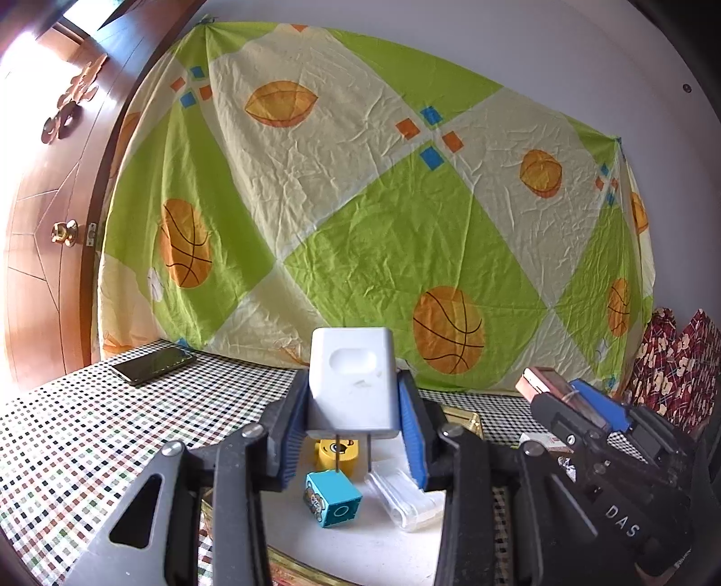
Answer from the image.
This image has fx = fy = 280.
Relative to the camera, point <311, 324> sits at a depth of 49.1 centimeters.
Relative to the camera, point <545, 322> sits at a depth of 48.4 centimeters.
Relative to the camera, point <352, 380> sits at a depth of 10.7 centimeters.
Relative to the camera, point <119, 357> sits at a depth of 35.1 centimeters.
